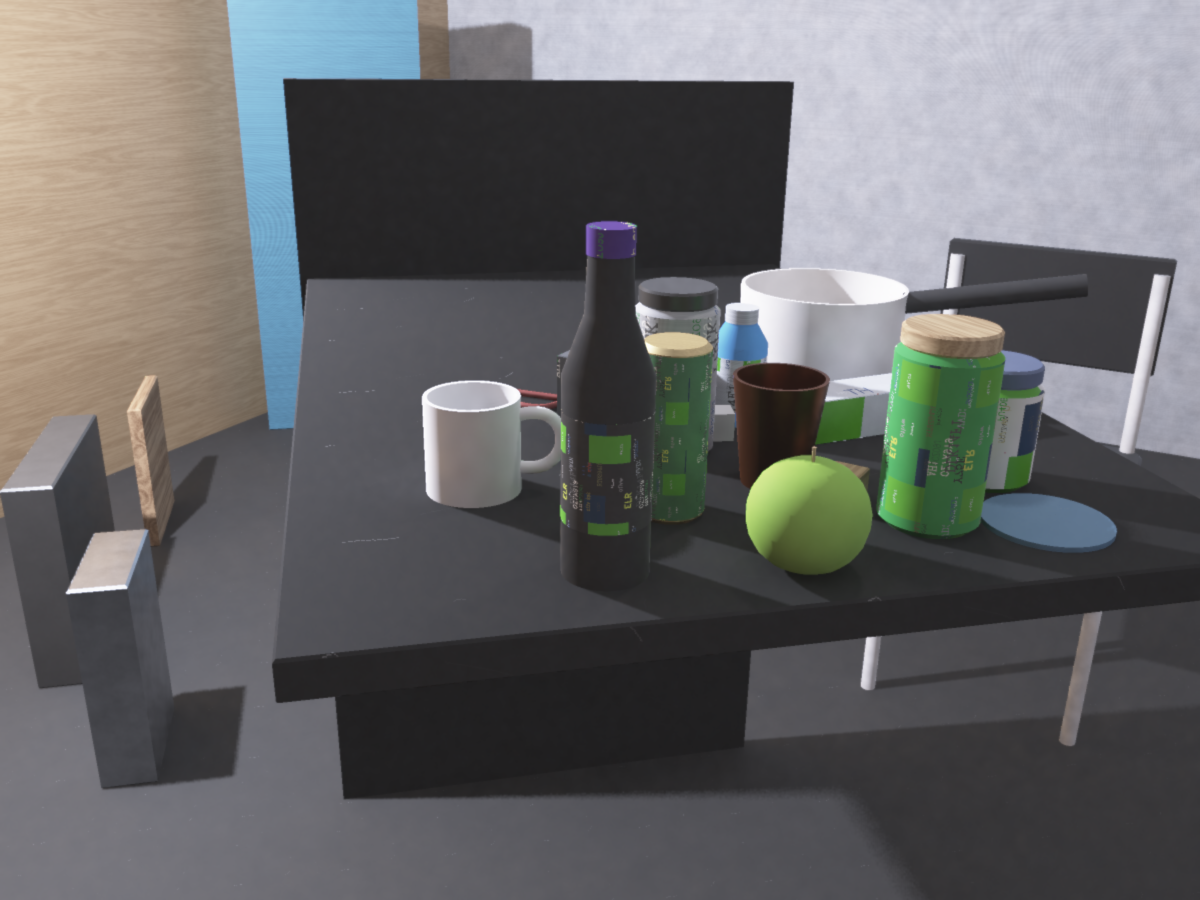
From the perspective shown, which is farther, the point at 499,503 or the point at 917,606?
the point at 499,503

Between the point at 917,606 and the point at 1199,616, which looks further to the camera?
the point at 1199,616

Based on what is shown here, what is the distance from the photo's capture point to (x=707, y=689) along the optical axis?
6.470 feet

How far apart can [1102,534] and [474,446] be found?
18.21 inches

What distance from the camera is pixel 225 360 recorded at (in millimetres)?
3523

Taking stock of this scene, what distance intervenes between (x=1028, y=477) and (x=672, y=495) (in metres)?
0.30

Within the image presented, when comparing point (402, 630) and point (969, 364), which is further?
point (969, 364)

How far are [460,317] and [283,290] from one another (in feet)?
7.33

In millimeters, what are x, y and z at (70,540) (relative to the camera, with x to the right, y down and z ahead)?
(-1033, 177, 2139)

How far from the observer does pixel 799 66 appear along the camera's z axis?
12.004 ft

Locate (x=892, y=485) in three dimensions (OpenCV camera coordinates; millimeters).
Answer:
(212, 26, 794)

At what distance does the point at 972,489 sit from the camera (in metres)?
0.78

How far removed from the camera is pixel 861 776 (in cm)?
196.3

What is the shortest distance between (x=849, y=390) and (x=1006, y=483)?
17.3 cm

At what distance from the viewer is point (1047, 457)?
3.114ft

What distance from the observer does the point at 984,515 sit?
0.82 metres

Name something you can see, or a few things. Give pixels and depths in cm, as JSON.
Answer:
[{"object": "pot", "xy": [866, 326], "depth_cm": 107.1}, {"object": "cup", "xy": [776, 414], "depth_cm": 83.2}]

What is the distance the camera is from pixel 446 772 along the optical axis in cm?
191.0
